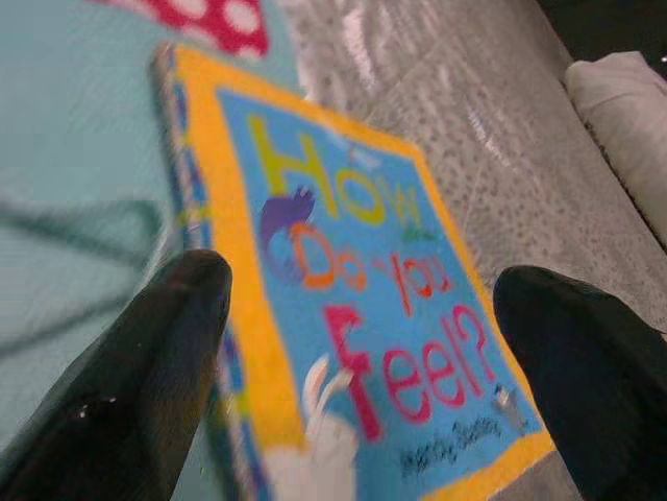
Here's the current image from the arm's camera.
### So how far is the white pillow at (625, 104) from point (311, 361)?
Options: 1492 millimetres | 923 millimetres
923 millimetres

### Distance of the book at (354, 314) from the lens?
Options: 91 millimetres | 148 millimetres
148 millimetres

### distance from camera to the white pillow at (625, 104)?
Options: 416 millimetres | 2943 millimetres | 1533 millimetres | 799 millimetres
799 millimetres

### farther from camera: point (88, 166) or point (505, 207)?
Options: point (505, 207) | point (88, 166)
point (505, 207)

